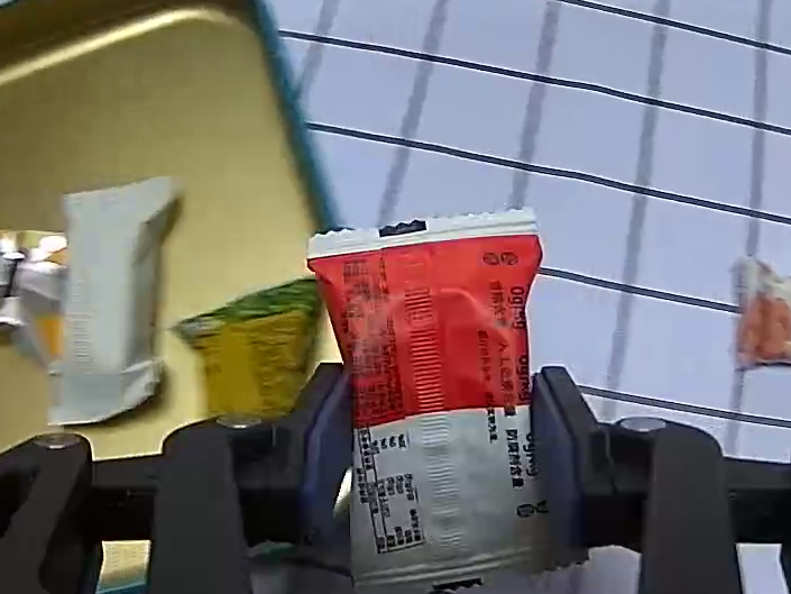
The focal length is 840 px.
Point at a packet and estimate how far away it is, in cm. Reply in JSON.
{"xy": [425, 301], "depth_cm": 14.4}
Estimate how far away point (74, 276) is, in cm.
24.5
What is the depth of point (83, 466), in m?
0.087
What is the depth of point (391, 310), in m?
0.144
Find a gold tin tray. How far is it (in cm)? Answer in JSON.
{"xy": [145, 67], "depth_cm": 29.8}
